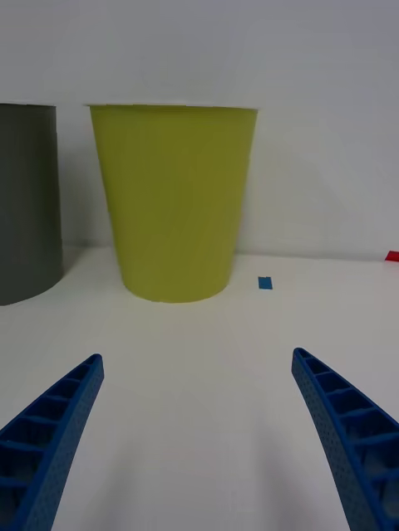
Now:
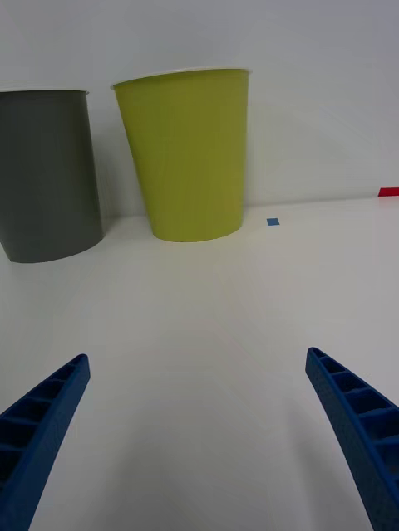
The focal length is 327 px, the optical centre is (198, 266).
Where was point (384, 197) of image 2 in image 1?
[391, 261]
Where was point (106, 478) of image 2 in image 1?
out of view
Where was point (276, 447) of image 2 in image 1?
out of view
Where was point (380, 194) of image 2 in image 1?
[387, 258]
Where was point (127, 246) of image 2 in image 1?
[89, 296]
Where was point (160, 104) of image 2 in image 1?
[144, 140]
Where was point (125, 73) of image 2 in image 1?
[114, 85]
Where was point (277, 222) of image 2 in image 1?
[269, 285]
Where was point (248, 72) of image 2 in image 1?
[255, 112]
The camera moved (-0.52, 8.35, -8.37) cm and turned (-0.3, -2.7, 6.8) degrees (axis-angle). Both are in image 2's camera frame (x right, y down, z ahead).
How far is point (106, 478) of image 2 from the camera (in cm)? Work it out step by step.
Match in image 1: out of view, so can't triangulate
Depth ≈ 18.0 cm
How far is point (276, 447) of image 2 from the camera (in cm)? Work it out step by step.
Match in image 1: out of view, so can't triangulate
Depth ≈ 18.7 cm
